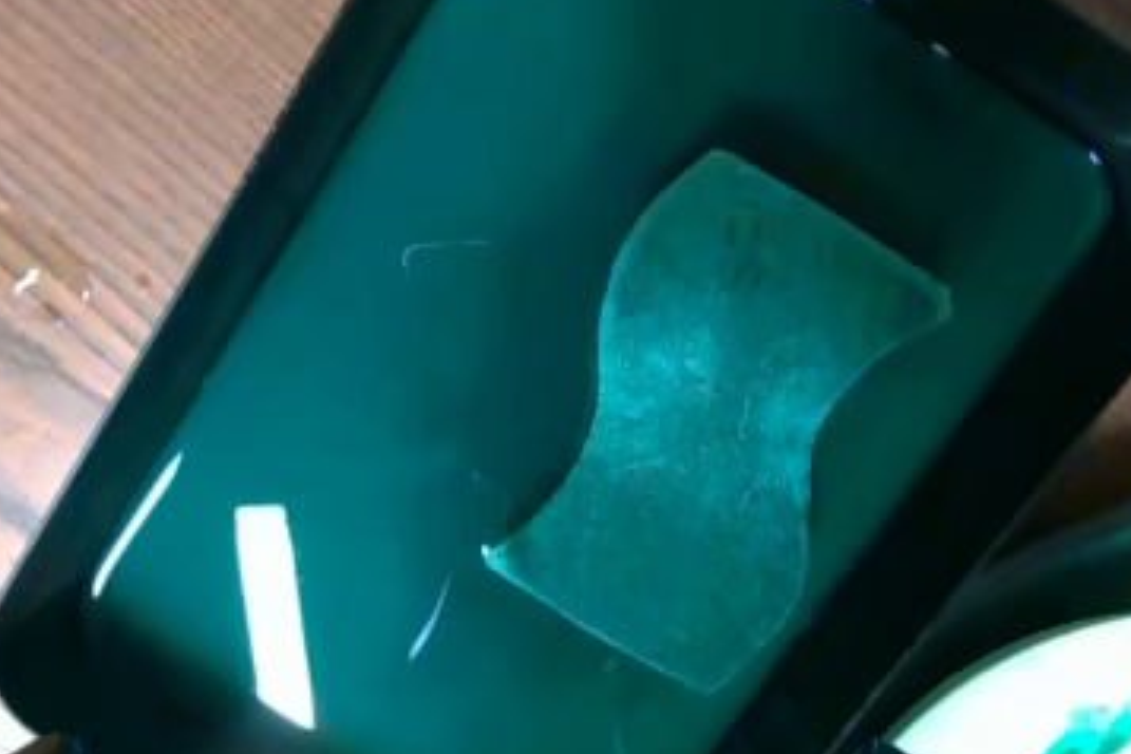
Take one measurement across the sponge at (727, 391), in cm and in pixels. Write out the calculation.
True span ~ 12.6 cm
Edges: (601, 638), (822, 206)
Apparent span = sqrt((822 - 601)**2 + (638 - 206)**2) = 485 px
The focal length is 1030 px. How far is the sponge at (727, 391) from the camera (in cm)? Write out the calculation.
Distance from the camera = focal length * true span / apparent span = 1030 * 12.6 / 485 = 26.8 cm
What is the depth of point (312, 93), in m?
0.248
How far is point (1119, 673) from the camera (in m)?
0.268
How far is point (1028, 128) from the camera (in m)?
0.251
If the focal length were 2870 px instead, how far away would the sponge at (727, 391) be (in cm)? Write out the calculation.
Distance from the camera = focal length * true span / apparent span = 2870 * 12.6 / 485 = 74.6 cm
